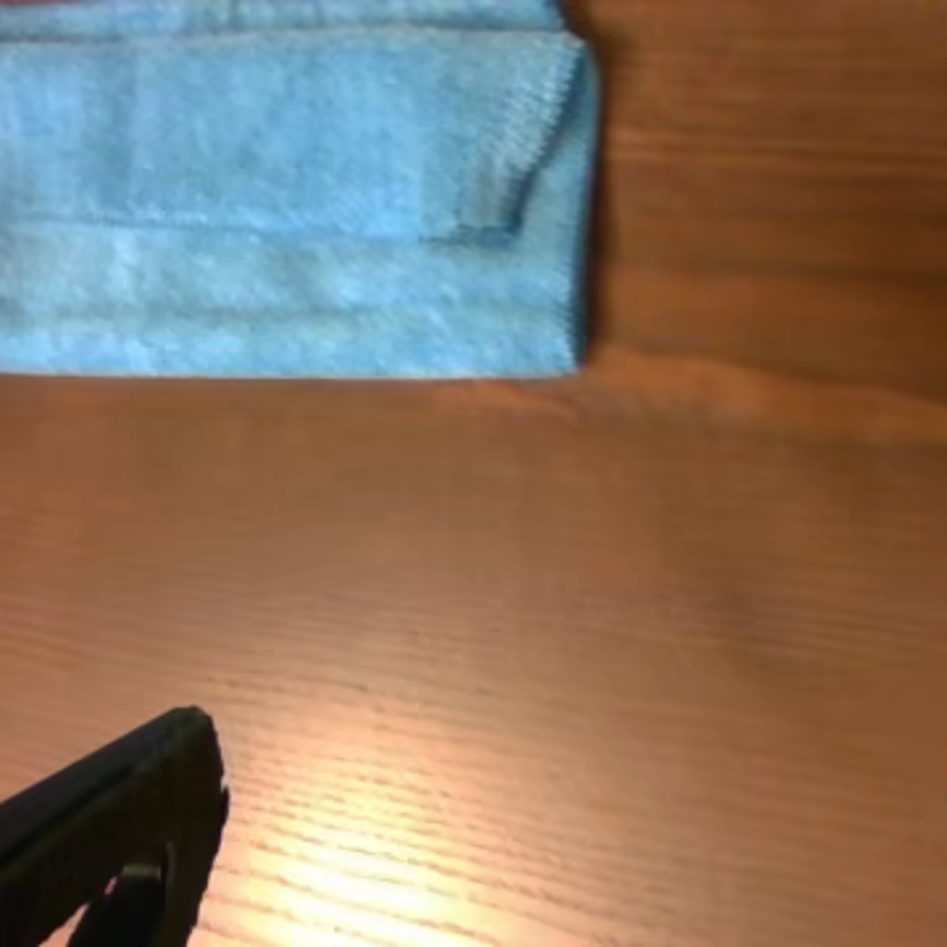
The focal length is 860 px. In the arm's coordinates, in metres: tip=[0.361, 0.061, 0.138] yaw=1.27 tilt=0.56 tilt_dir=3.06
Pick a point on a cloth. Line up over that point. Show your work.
Cloth: pixel (227, 188)
Going straight down, the gripper lands at: (652, 656)
Offset right in the picture ≈ -0.126 m
Offset up in the picture ≈ 0.136 m
Picture right, in the arm's axes = (cos(yaw), sin(yaw)) = (cos(1.27), sin(1.27)) = (0.296, 0.955)
Picture up, in the arm's axes = (-sin(yaw), cos(yaw)) = (-0.955, 0.296)
Move = offset right · picture right + offset up · picture up = -0.126 · (0.296, 0.955) + 0.136 · (-0.955, 0.296) = (-0.167, -0.080) m
Goal = tip + move = (0.361, 0.061) + (-0.167, -0.080) = (0.194, -0.019) m
Distance to move = √((-0.167)² + (-0.080)²) = 0.185 m
Lined up before moving (within 0.02 m)? 0.185 ≥ 0.02, so no
